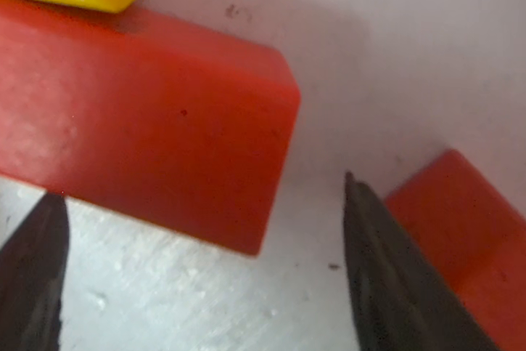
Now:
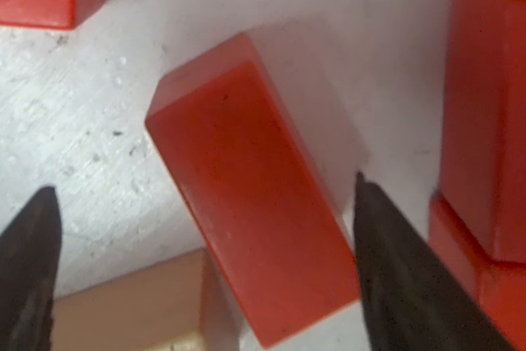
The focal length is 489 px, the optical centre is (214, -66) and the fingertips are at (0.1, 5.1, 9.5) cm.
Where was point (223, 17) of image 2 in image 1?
[474, 125]
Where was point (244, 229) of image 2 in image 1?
out of view
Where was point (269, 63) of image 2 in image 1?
out of view
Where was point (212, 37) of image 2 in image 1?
[460, 152]
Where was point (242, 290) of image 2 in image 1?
out of view
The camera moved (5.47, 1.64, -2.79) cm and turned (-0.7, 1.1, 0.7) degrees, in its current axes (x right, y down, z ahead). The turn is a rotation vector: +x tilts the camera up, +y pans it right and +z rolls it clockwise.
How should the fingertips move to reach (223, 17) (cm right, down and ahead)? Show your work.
Match in image 1: (474, 125)
Lens distortion: small
Corrected for the turn = (474, 125) rotated by (0.7, -1.1, -0.7) degrees = (463, 113)
Disparity in x = 463 - 223 = 240 px
Pixels from centre = 463 - 214 = 249 px
Depth = (focal length · move right - pixels from centre · move ahead) / disparity = (489 · 5.47 - 249 · (-2.79)) / 240 = (2674.83 - (-694.71)) / 240 = 3369.54 / 240 = 14.0 cm
Right of the camera ≈ 0.2 cm
Down from the camera ≈ 2.2 cm
Offset = (right, down, depth) - fingertips = (0.2, 2.2, 14.0) - (0.1, 5.1, 9.5) = (0.1, -2.9, 4.5) cm
Between the fingers? no
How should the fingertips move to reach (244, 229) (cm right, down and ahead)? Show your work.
Match in image 1: out of view, so can't triangulate
Depth by eye ≈ 11.4 cm
Right of the camera ≈ 0.7 cm
Down from the camera ≈ 6.4 cm
Offset = (right, down, depth) - fingertips = (0.7, 6.4, 11.4) - (0.1, 5.1, 9.5) = (0.6, 1.3, 1.9) cm
Between the fingers? no
